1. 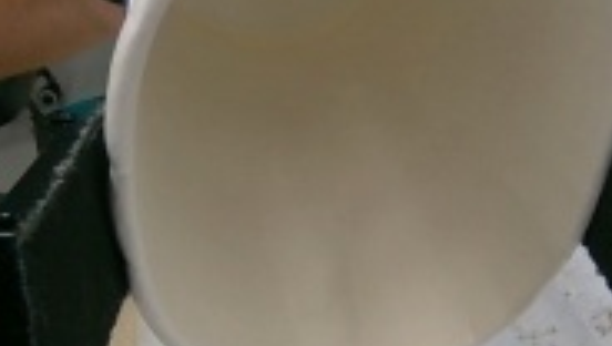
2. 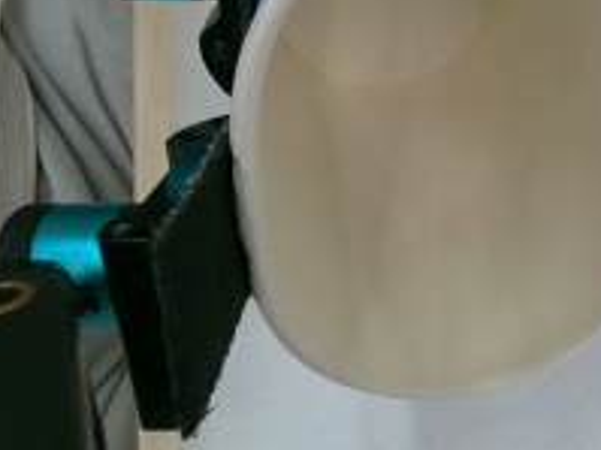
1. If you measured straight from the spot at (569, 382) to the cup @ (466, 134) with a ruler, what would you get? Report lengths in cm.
9.6
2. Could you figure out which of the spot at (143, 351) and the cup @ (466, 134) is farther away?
cup @ (466, 134)
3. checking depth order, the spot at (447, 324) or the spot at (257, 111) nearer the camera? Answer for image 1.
spot at (447, 324)
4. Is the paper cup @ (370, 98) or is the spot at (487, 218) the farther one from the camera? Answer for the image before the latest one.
paper cup @ (370, 98)
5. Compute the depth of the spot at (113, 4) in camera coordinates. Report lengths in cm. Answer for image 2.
33.9
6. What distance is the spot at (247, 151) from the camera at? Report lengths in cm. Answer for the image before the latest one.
13.7
